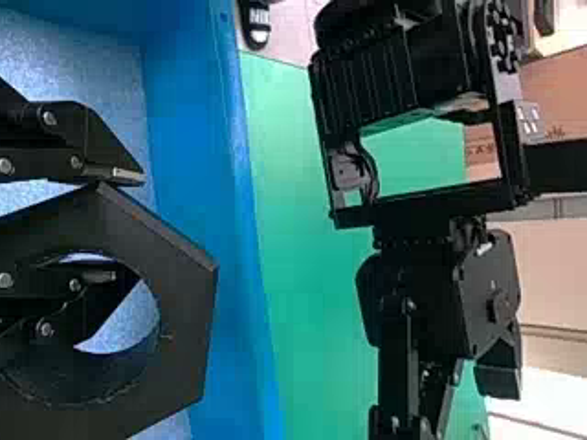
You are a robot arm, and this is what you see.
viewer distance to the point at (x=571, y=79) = 205.5 cm.
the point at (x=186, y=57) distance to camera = 29.3 cm.
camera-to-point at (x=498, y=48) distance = 16.0 cm.
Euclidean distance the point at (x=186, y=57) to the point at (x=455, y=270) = 24.1 cm.
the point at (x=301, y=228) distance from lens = 48.0 cm.
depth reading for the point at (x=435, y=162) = 77.6 cm.
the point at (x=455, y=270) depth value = 16.6 cm.
